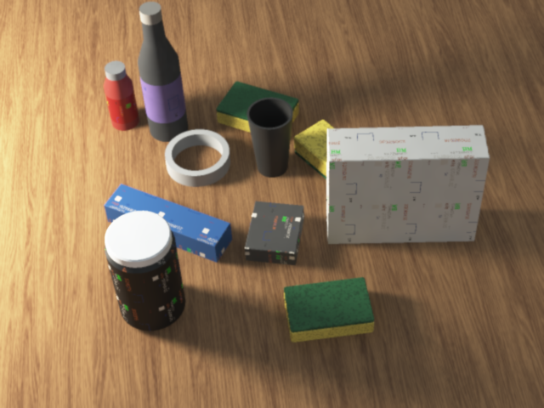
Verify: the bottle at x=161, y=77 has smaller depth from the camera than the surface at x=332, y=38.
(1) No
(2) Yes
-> 2
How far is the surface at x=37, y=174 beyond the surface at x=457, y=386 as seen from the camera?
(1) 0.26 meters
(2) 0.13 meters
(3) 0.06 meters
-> 1
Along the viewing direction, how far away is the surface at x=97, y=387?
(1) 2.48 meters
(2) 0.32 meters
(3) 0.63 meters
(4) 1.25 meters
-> 4
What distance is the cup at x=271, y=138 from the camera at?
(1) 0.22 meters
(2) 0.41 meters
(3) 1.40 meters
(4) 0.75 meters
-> 3
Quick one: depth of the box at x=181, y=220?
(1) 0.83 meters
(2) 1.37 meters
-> 2
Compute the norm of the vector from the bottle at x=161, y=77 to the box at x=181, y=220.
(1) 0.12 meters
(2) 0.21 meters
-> 2
